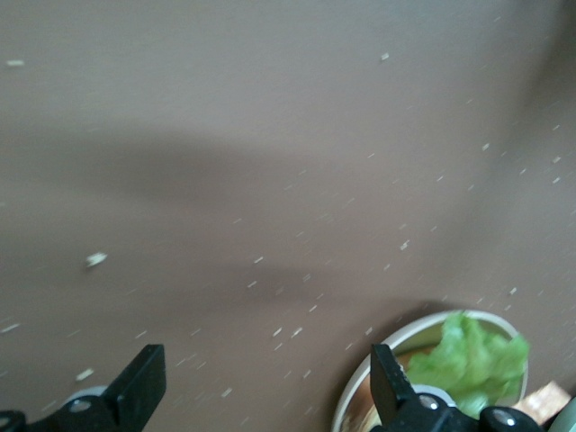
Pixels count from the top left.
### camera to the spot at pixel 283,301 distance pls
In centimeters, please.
25.9 cm

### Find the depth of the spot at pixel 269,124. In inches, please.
8.8 in

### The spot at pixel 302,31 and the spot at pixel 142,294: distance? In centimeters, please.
19.5 cm

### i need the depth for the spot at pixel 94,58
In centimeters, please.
18.5 cm

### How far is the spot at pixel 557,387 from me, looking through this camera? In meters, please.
0.395 m

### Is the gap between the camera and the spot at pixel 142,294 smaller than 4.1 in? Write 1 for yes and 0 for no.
0

